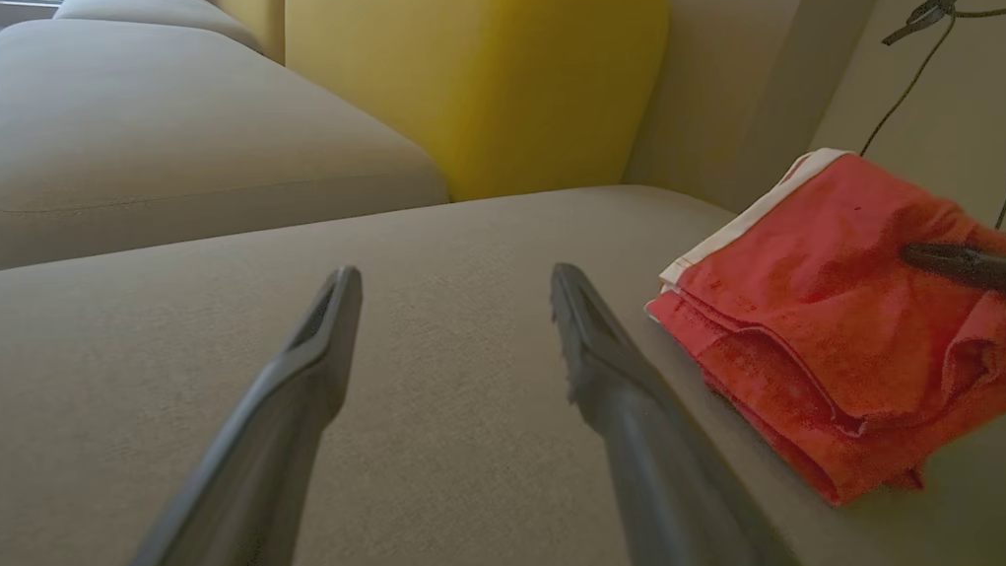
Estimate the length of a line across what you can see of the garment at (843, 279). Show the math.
Actual span ≈ 16.3 cm
Edges: (770, 191), (969, 431)
Span in pixels = √((969 - 770)² + (431 - 191)²) = 312 px
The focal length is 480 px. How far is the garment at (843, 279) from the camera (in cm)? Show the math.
Distance from the camera = focal length × actual span / span in pixels = 480 × 16.3 / 312 = 25.1 cm
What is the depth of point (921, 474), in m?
0.258
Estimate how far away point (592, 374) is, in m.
0.077
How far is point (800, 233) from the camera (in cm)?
28.7
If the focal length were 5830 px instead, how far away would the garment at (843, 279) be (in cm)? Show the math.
Distance from the camera = focal length × actual span / span in pixels = 5830 × 16.3 / 312 = 304.6 cm
